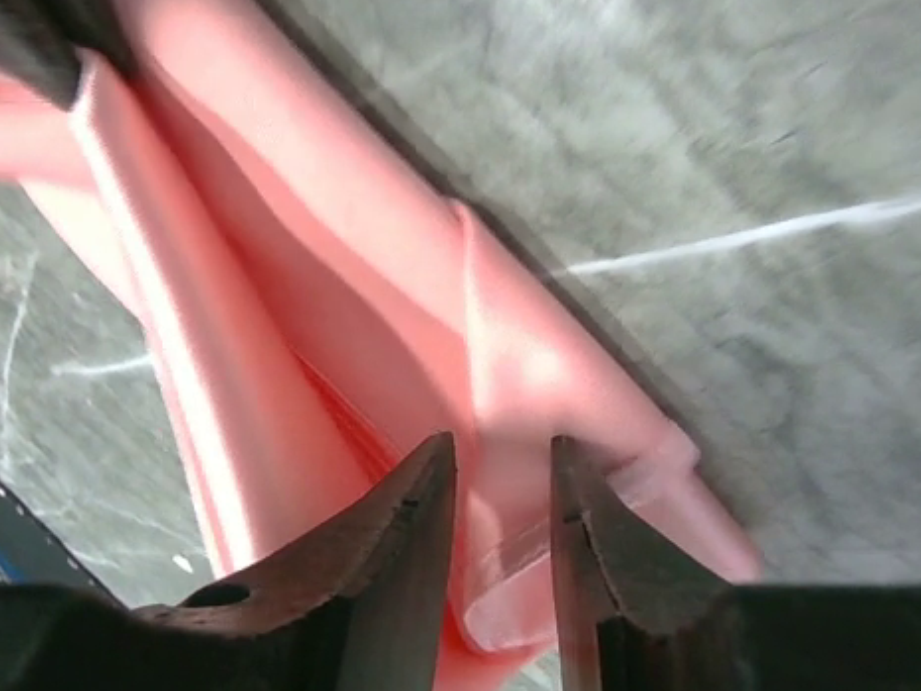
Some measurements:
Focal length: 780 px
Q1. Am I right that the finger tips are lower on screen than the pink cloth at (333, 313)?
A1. Yes.

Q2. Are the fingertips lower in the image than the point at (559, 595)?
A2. No.

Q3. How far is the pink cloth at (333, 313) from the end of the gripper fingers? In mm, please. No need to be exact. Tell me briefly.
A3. About 46 mm.

